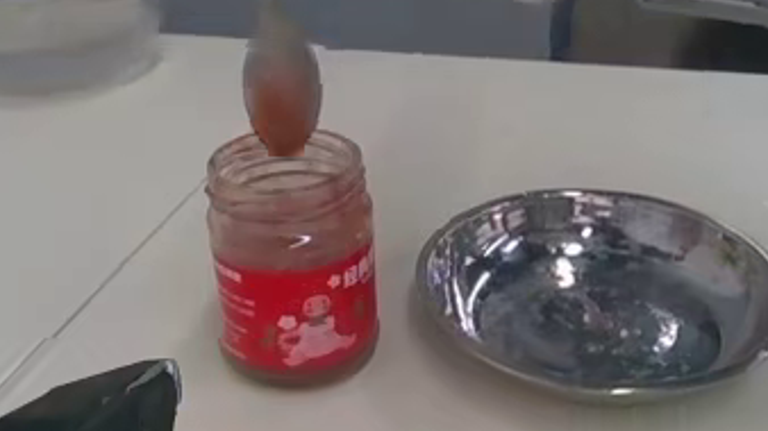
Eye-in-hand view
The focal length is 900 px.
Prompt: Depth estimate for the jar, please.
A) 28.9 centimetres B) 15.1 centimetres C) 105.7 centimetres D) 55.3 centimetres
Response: A

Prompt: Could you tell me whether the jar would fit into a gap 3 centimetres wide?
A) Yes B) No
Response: B

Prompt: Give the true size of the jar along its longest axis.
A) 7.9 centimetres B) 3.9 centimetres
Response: A

